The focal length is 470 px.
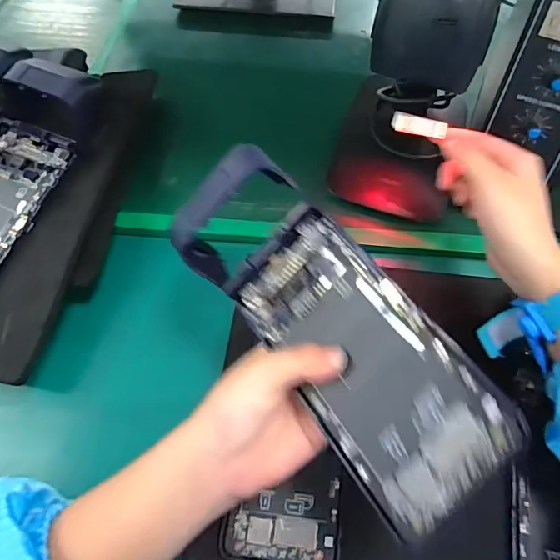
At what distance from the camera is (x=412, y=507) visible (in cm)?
22.7

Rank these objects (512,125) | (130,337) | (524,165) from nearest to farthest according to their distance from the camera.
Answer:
(524,165), (512,125), (130,337)

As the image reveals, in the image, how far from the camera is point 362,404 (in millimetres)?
247

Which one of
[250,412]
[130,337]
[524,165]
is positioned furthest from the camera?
[130,337]

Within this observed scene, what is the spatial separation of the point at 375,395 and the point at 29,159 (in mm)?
353

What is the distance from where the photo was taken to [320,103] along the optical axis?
0.470m

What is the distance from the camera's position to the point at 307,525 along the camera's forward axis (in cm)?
35.0

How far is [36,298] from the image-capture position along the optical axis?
0.393 metres

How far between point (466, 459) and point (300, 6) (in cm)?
62.2

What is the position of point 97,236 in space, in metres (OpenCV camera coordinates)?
(-0.157, -0.043, 0.424)

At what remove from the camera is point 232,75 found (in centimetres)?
50.7

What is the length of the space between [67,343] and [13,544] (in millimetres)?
178

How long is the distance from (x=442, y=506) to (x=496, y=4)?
261 millimetres

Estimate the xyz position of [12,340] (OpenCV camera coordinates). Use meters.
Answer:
(-0.199, 0.039, 0.390)

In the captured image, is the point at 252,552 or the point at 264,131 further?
the point at 264,131

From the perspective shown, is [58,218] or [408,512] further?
[58,218]

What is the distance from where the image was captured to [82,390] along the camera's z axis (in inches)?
17.07

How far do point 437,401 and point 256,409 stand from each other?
0.306 feet

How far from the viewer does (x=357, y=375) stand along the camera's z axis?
252 mm

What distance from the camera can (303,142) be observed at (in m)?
0.457

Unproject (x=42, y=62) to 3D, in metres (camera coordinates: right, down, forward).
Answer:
(-0.208, -0.194, 0.404)

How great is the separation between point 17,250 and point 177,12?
37.7cm

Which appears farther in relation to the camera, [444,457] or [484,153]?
[484,153]
